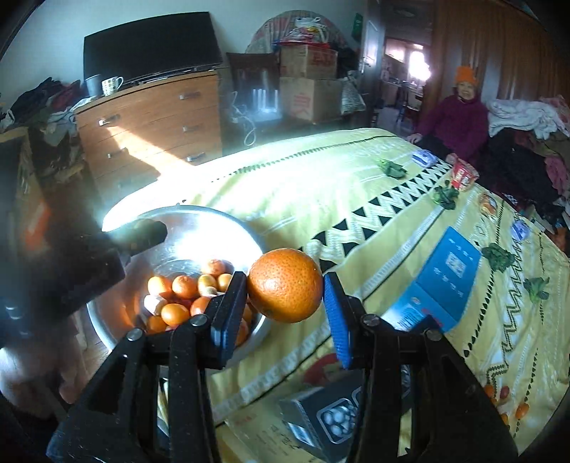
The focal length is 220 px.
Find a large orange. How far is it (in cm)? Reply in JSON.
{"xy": [285, 285], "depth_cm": 10.2}
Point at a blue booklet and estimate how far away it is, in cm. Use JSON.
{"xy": [449, 278], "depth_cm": 21.1}
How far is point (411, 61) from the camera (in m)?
2.852
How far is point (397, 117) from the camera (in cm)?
364.4
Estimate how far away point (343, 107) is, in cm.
163.3
